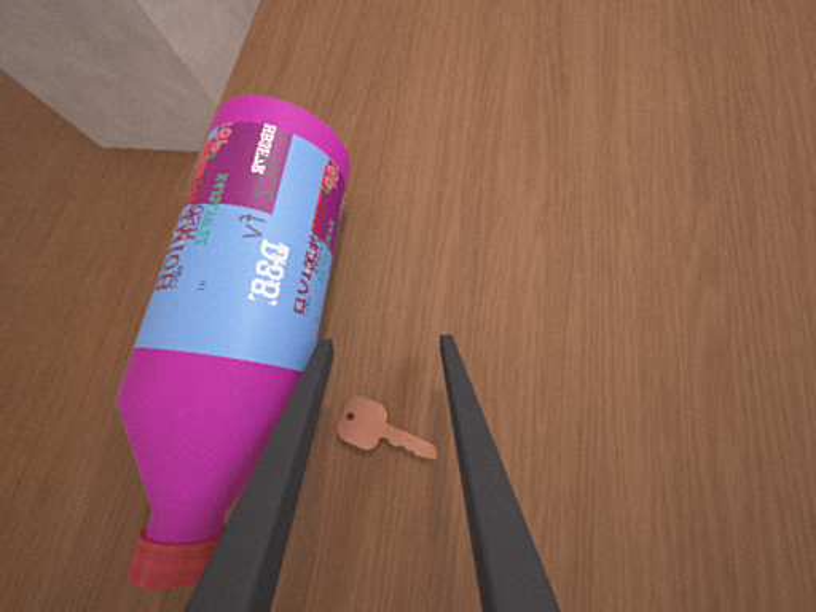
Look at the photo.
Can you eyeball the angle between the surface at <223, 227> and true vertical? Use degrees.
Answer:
Roughly 80 deg.
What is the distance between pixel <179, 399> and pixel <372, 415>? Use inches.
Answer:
Roughly 3.3 inches.
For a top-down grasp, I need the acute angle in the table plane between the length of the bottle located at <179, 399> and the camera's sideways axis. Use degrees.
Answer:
Roughly 83 deg.
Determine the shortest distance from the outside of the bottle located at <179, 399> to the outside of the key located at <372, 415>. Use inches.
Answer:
Roughly 0.8 inches.
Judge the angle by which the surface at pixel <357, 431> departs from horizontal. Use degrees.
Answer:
Roughly 0 deg.
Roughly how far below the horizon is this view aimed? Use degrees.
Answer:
Roughly 71 deg.
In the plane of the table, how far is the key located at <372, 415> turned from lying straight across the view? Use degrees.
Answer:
Roughly 23 deg.
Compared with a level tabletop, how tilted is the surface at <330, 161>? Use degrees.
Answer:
Roughly 72 deg.
